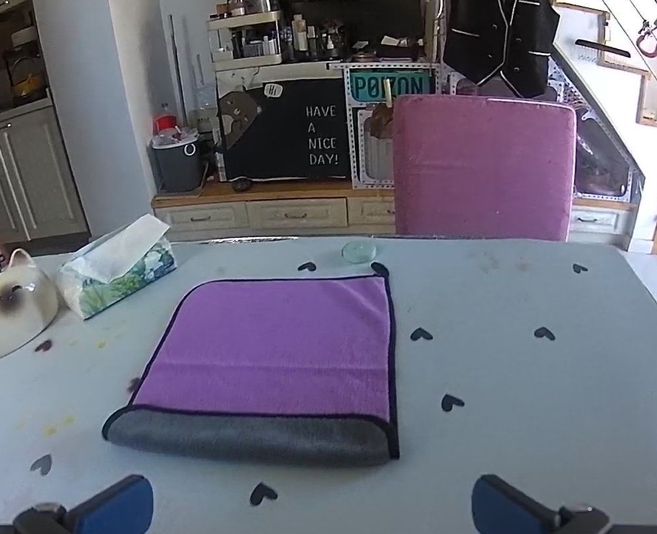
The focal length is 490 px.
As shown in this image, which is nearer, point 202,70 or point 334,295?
point 334,295

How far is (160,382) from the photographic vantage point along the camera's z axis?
53.9 centimetres

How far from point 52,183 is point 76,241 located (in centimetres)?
39.2

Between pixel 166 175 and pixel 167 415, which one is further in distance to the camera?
pixel 166 175

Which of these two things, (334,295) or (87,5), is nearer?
(334,295)

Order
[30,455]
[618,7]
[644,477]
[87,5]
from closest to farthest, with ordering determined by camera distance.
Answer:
[644,477]
[30,455]
[618,7]
[87,5]

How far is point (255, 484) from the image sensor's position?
0.417m

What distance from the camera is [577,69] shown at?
6.060ft

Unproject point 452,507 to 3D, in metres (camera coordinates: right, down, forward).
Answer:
(0.110, 0.204, 0.381)

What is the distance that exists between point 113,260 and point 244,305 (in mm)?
222

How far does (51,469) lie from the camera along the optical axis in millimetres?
435

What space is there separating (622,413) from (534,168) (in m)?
1.650

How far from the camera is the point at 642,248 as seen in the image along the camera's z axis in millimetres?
2225

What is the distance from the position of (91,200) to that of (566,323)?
2.484 metres

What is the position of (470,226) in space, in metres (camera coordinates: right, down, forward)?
(0.594, -0.181, 2.020)

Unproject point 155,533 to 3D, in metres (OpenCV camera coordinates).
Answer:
(-0.155, 0.231, 0.373)

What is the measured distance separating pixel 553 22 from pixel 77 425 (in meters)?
2.109

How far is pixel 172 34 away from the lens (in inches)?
93.91

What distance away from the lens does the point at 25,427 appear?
0.489 metres

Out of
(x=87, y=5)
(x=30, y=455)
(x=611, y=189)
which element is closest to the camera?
(x=30, y=455)

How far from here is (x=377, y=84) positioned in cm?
203.4

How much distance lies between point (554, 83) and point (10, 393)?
217.4 centimetres

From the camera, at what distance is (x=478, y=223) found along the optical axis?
201.3 cm
